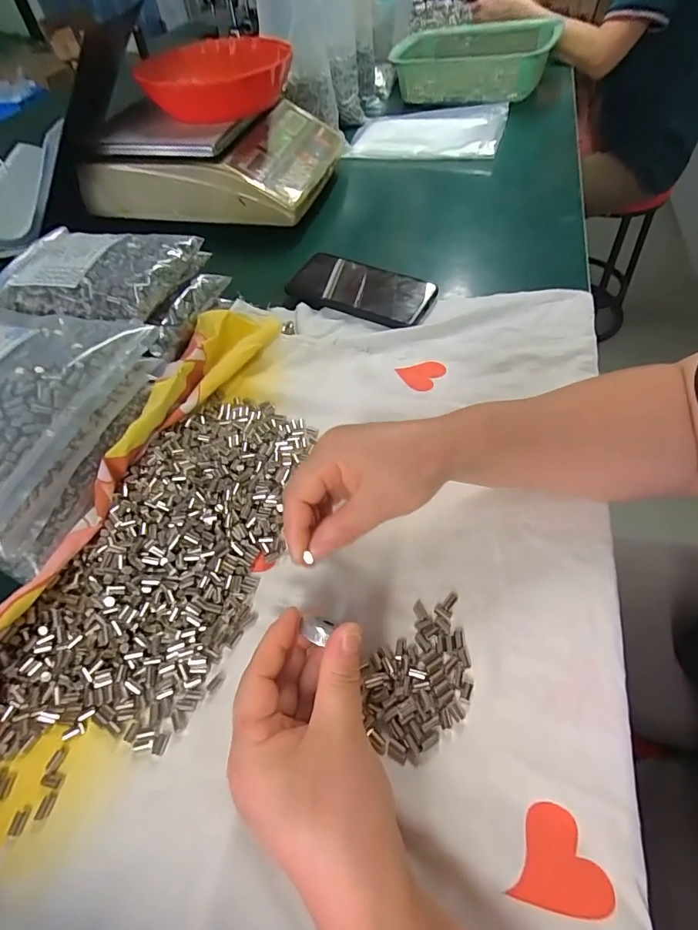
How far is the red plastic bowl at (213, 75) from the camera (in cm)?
63.2
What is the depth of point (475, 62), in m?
0.847
